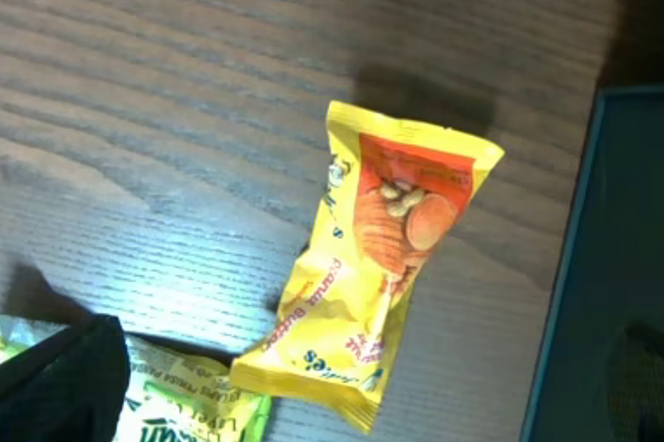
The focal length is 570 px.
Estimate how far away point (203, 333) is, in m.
0.23
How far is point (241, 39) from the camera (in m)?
0.23
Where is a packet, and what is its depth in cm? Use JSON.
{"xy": [412, 166], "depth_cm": 19.3}
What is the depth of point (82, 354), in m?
0.08
